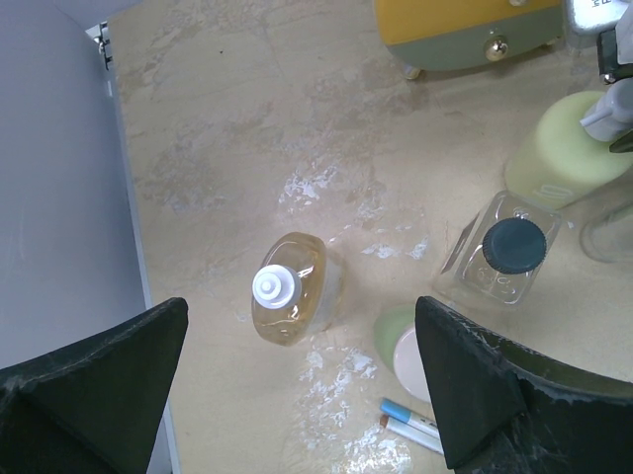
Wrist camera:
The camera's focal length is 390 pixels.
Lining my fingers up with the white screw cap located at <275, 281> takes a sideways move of 21 millimeters left.
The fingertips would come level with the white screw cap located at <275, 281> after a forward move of 67 millimeters.
